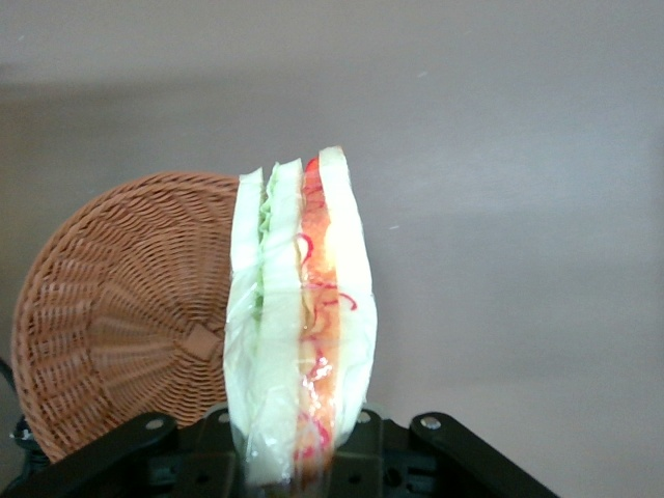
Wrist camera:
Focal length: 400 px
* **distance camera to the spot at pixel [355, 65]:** 36.6 cm
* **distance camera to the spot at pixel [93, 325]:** 36.6 cm
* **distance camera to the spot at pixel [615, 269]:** 36.7 cm
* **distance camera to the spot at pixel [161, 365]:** 36.5 cm
